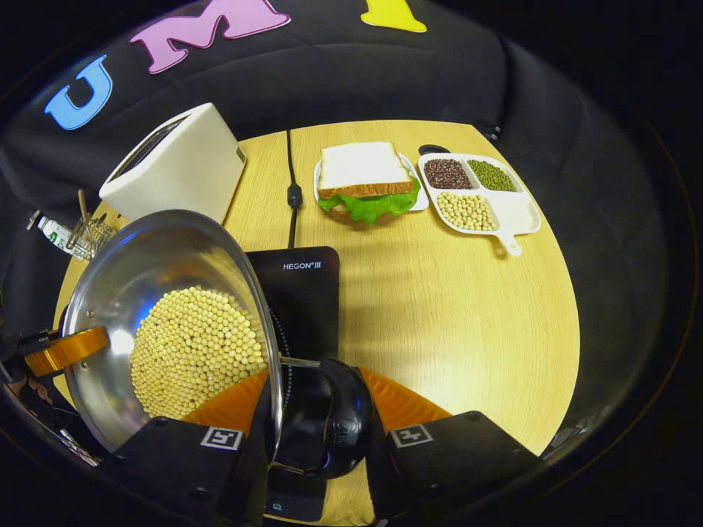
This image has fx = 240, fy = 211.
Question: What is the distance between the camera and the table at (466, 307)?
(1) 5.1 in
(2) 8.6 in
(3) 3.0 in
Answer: 2

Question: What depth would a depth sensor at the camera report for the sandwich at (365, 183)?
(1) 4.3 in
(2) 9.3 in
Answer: 2

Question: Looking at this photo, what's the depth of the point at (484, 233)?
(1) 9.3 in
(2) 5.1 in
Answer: 1

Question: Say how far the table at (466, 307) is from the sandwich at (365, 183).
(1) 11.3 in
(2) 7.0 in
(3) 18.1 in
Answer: 2

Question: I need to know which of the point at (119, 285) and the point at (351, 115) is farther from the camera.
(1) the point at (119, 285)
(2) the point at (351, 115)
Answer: 2

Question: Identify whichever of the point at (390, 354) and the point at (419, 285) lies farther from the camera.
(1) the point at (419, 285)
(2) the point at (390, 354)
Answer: 1

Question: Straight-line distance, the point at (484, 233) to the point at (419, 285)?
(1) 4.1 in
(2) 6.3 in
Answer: 1

